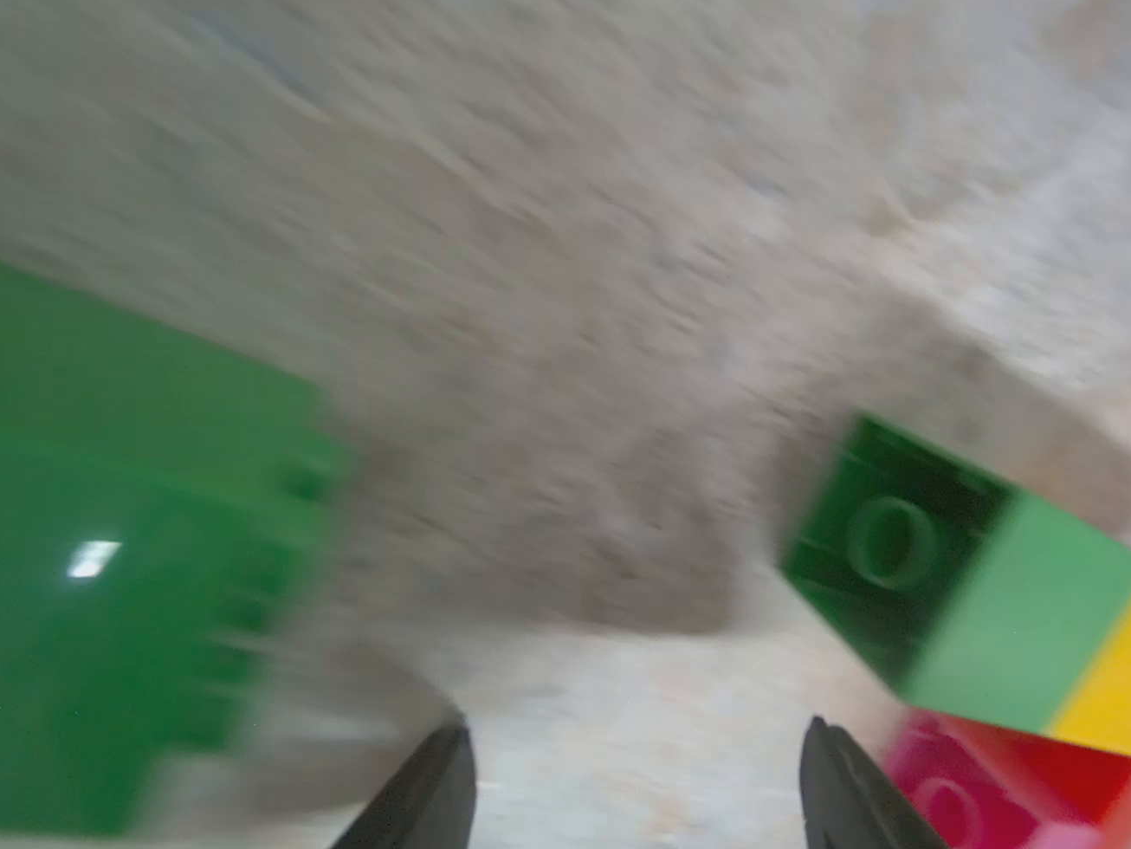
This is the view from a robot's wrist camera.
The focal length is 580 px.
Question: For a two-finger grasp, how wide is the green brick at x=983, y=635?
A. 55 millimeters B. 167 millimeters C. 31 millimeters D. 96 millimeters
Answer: C. 31 millimeters

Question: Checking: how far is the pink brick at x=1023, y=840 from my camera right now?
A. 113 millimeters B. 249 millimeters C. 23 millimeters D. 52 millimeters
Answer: A. 113 millimeters

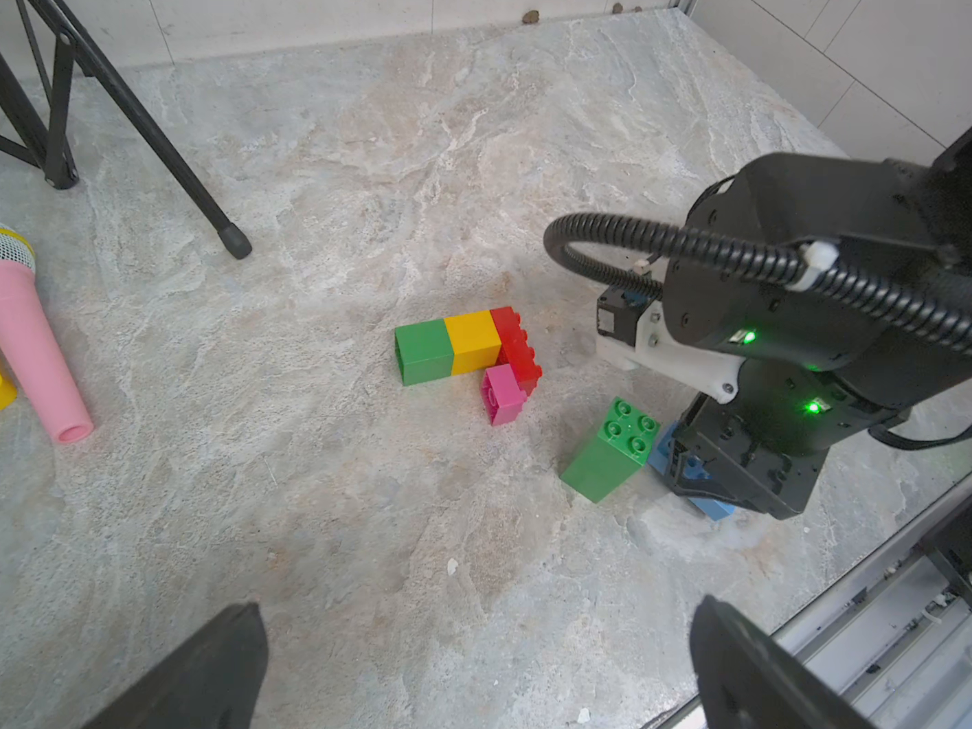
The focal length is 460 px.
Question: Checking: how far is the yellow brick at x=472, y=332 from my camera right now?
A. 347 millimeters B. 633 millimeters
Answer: A. 347 millimeters

